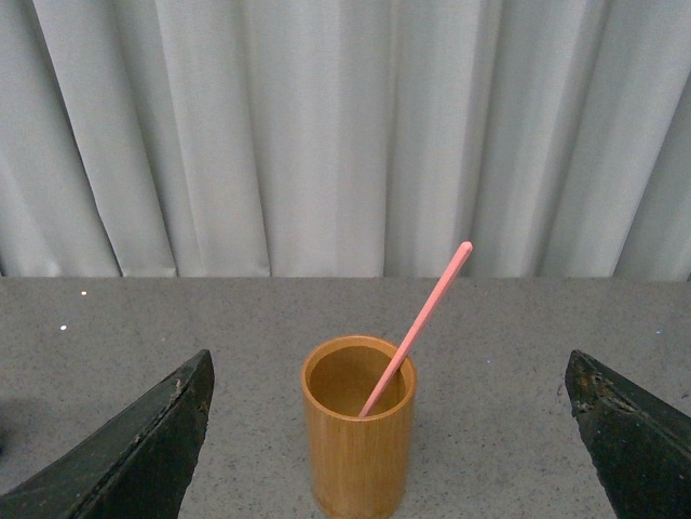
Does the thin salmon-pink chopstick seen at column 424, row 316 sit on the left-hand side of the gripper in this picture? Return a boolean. False
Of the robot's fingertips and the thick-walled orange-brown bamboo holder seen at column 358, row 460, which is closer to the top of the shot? The robot's fingertips
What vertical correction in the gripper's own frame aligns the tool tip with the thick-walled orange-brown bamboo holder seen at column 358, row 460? Down 0.187 metres
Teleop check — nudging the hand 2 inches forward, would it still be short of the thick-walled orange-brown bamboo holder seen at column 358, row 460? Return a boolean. True
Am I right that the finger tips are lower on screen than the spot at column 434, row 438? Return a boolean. False
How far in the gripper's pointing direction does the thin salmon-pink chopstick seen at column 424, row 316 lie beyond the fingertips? 0.166 metres
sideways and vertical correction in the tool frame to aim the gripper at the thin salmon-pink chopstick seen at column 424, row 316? Right 0.046 metres, then down 0.112 metres
